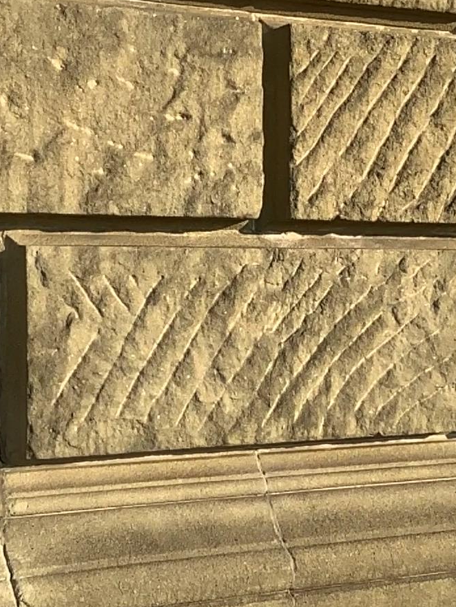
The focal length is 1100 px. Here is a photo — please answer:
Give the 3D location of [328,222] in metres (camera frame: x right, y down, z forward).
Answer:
(0.23, -0.19, 2.54)

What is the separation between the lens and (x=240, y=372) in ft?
7.92

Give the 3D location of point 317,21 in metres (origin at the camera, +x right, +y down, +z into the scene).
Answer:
(0.20, -0.64, 2.46)

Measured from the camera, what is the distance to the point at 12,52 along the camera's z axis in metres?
2.18

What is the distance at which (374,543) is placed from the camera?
2.49 meters

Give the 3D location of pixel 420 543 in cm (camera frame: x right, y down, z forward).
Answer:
(44, 55, 253)

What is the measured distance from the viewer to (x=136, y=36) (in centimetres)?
229

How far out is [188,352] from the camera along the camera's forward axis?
2367mm

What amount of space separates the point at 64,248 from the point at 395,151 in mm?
818

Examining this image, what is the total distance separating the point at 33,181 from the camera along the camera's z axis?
2.21 m

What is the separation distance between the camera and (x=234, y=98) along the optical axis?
2384 mm

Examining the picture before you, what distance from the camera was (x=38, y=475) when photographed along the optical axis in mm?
2281

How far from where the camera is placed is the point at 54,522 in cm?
227
